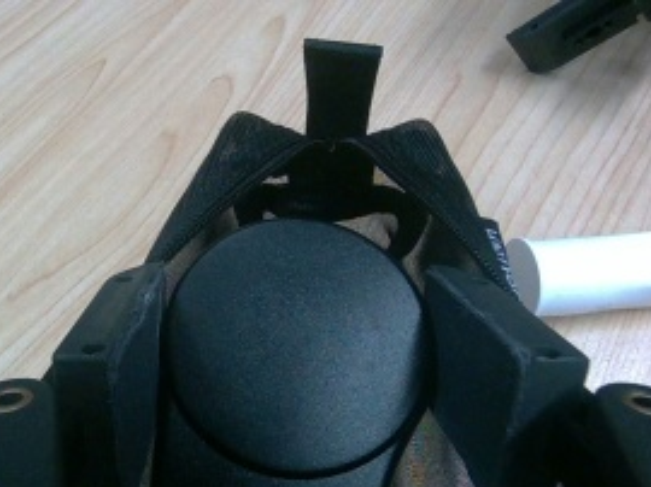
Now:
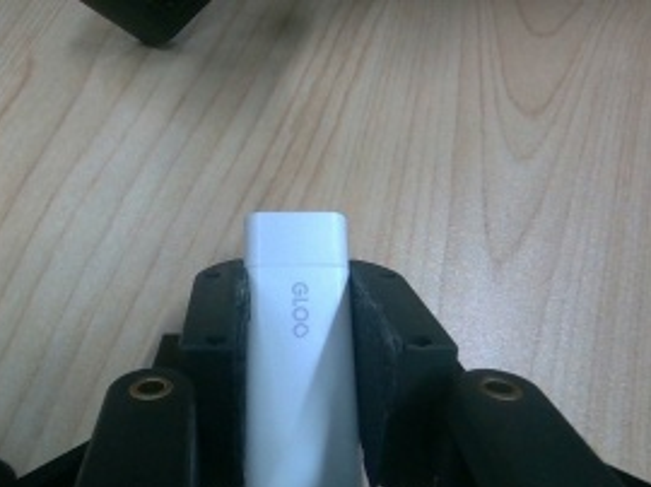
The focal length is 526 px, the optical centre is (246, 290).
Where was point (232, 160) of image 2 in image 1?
[596, 141]
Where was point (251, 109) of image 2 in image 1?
[607, 114]
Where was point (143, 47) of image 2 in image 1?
[530, 73]
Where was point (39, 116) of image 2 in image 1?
[469, 105]
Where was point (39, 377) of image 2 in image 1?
hidden
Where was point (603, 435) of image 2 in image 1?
out of view
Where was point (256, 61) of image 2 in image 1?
[608, 87]
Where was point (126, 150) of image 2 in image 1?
[526, 128]
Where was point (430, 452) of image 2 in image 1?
on the gripper
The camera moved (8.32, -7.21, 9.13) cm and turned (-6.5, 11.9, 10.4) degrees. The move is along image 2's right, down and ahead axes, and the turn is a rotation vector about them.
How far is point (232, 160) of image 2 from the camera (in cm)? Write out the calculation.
Match in image 1: (596, 141)
Lens distortion: small
Without the rotation = (596, 141) rotated by (6.5, -11.9, -10.4) degrees = (433, 45)
Parallax in x = 433 - 232 = 201 px
Pixels from centre = 433 - 246 = 187 px
Depth = (focal length * move right - pixels from centre * move ahead) / parallax = (526 * 8.32 - 187 * 9.13) / 201 = (4376.32 - 1707.31) / 201 = 2669.01 / 201 = 13.3 cm
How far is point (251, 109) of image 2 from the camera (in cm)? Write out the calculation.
Match in image 1: (607, 114)
Lens distortion: small
Without the rotation = (607, 114) rotated by (6.5, -11.9, -10.4) degrees = (439, 17)
Parallax in x = 439 - 251 = 188 px
Pixels from centre = 439 - 246 = 193 px
Depth = (focal length * move right - pixels from centre * move ahead) / parallax = (526 * 8.32 - 193 * 9.13) / 188 = (4376.32 - 1762.09) / 188 = 2614.23 / 188 = 13.9 cm
